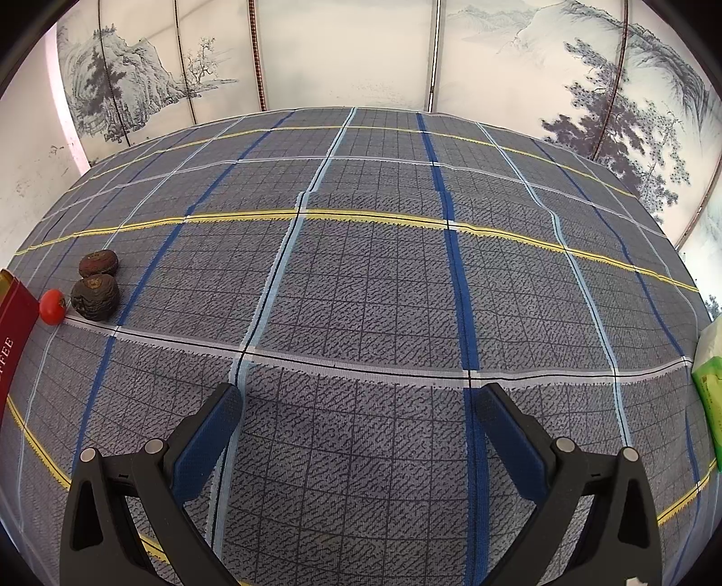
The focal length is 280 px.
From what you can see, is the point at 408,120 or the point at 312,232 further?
the point at 408,120

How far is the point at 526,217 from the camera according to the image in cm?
19.6

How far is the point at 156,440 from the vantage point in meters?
0.06

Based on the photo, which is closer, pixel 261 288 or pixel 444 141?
pixel 261 288

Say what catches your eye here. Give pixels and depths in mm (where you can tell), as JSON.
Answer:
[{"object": "grey plaid cloth", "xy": [361, 271], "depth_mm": 156}, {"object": "green packet", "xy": [710, 382]}]

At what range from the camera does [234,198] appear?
0.21 metres

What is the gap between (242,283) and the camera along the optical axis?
0.15 metres

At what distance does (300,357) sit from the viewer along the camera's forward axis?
125 millimetres

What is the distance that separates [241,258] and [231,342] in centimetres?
6.1

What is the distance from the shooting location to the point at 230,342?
0.13 meters

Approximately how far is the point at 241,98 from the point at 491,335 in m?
1.00

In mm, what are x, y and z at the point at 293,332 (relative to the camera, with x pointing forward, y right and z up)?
(133, -33, -13)

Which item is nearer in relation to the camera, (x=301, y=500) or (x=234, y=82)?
(x=301, y=500)

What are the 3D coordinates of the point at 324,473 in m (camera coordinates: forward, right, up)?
(0.095, -0.014, -0.066)

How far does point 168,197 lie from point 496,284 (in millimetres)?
308

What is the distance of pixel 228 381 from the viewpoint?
0.12 meters

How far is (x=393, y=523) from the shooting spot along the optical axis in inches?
3.23

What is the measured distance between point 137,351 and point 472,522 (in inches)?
7.48
